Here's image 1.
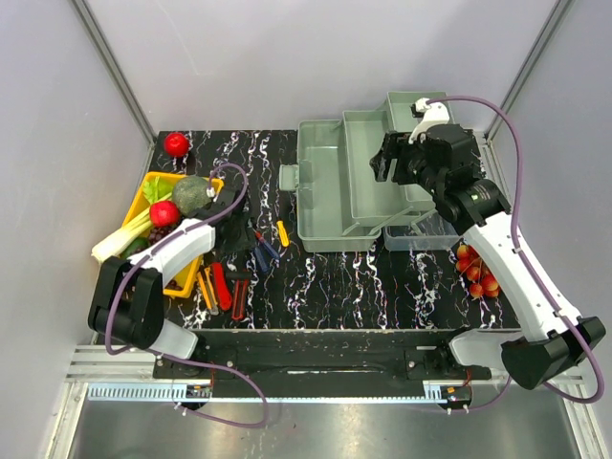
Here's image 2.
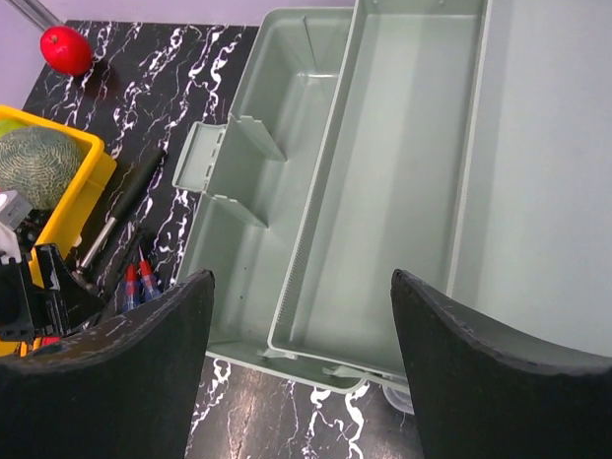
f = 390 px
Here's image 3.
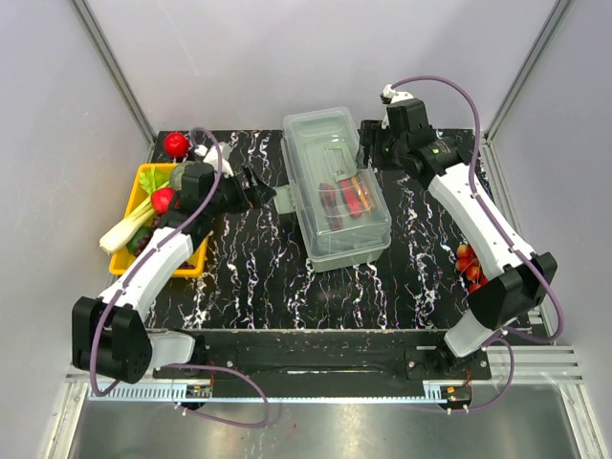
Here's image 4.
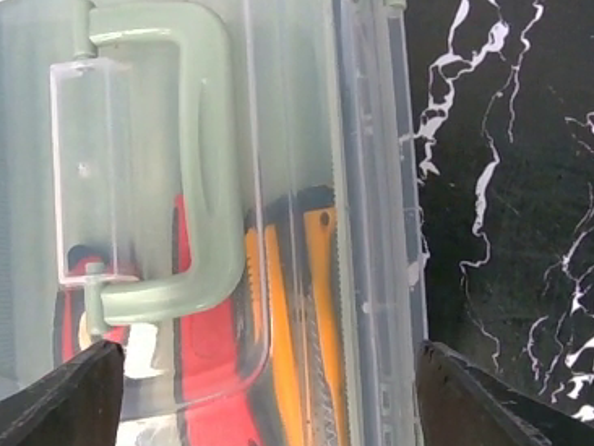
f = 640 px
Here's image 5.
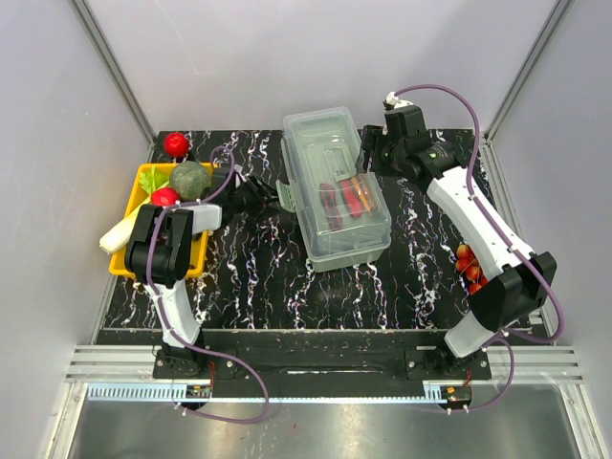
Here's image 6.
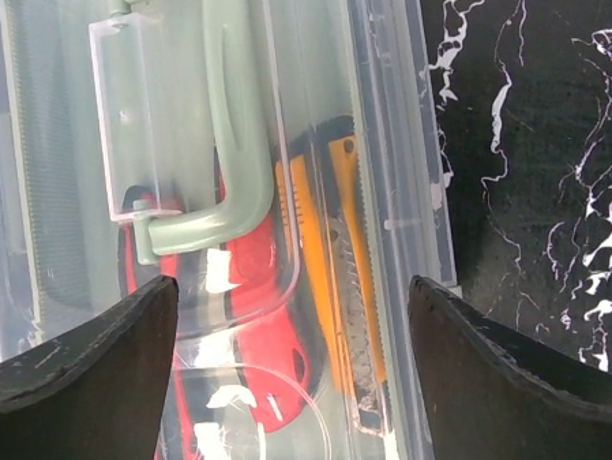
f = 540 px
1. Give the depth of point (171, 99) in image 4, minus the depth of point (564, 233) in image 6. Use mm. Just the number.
-140
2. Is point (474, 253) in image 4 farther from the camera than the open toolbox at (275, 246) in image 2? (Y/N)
N.
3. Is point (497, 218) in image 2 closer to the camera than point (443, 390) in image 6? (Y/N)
N.
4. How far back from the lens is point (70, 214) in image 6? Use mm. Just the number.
239
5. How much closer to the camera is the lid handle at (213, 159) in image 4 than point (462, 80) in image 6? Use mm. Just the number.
161
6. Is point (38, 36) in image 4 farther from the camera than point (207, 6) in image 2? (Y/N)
N.
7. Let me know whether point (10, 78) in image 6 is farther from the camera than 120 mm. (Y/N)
Y.
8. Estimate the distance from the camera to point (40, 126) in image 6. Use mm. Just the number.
239
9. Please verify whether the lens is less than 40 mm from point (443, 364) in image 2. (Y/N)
N.
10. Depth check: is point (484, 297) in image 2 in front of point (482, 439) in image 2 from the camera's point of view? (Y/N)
N.
